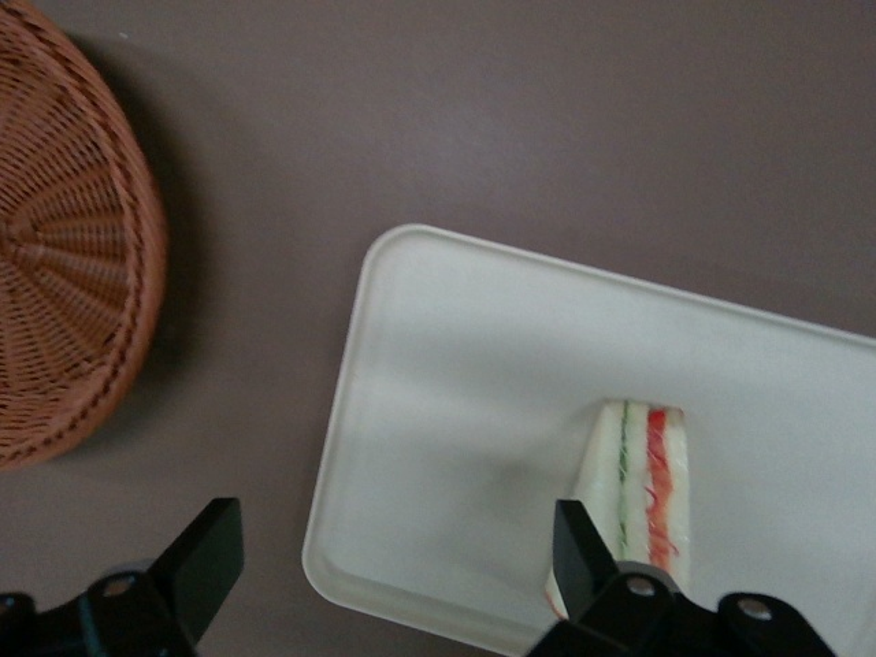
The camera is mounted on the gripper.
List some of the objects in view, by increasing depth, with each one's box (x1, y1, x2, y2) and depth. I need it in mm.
- white tray: [304, 226, 876, 657], 336 mm
- brown wicker basket: [0, 0, 166, 469], 336 mm

